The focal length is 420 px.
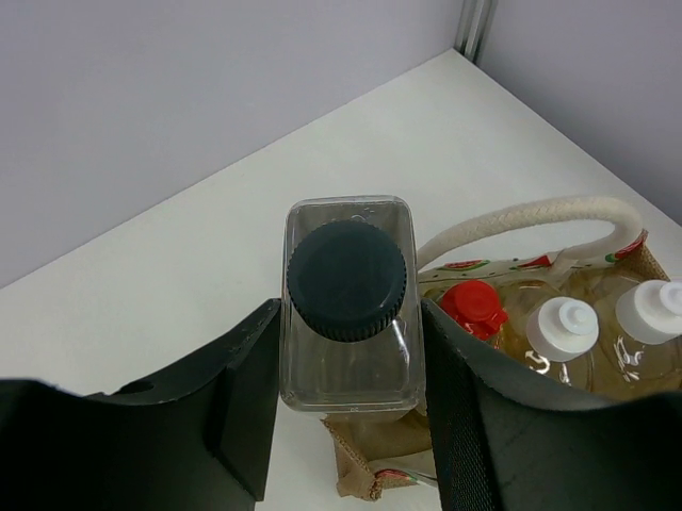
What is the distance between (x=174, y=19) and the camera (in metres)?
0.34

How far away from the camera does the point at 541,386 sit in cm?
7.4

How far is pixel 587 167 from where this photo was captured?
0.48m

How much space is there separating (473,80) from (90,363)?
0.56m

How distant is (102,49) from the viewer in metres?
0.32

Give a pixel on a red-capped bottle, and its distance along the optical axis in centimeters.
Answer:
(472, 307), 21.2 centimeters

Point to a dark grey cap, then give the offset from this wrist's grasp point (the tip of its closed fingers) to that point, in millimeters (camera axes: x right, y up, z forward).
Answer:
[346, 279], offset (-1, 12, -29)

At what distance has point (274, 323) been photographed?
128 millimetres

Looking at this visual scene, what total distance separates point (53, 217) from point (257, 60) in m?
0.25

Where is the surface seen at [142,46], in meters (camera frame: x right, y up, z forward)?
(-0.168, 0.172, 0.338)

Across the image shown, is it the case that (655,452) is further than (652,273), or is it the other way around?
(652,273)

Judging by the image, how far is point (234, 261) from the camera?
437mm

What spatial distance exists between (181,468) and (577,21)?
1.841ft

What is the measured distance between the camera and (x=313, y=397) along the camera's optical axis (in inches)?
4.90

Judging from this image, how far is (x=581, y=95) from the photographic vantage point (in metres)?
0.49

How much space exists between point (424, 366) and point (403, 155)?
40.1cm

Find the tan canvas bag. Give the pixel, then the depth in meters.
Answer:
(368, 442), 0.352 meters

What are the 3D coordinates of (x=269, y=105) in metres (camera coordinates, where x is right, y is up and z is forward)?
(-0.086, 0.168, 0.463)

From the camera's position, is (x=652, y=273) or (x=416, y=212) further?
(x=416, y=212)
